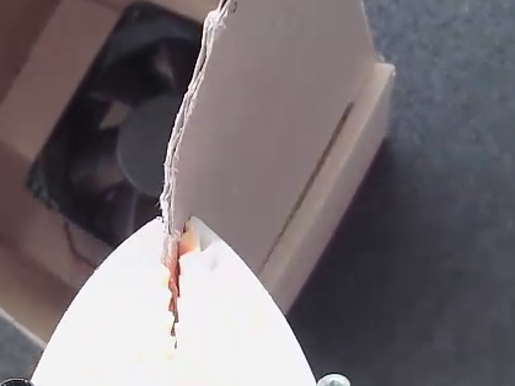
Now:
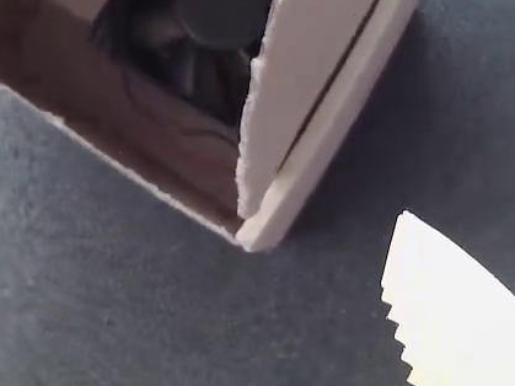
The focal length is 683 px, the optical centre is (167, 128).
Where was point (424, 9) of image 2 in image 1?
[392, 134]
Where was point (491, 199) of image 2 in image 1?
[465, 337]
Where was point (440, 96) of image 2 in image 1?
[410, 231]
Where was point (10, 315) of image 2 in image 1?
out of view
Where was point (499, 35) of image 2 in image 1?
[477, 156]
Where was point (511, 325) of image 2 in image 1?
on the gripper
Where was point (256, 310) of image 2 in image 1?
out of view
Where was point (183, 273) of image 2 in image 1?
out of view
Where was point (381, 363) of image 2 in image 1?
out of view
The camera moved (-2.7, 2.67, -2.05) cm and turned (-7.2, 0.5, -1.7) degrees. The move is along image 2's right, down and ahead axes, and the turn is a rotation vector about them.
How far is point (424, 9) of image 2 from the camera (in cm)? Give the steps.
Match in image 1: (392, 134)
Lens distortion: too large to triangulate
Estimated depth ≈ 28.8 cm
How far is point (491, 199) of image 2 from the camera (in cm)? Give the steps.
Match in image 1: (465, 337)
Lens distortion: too large to triangulate
Estimated depth ≈ 27.1 cm
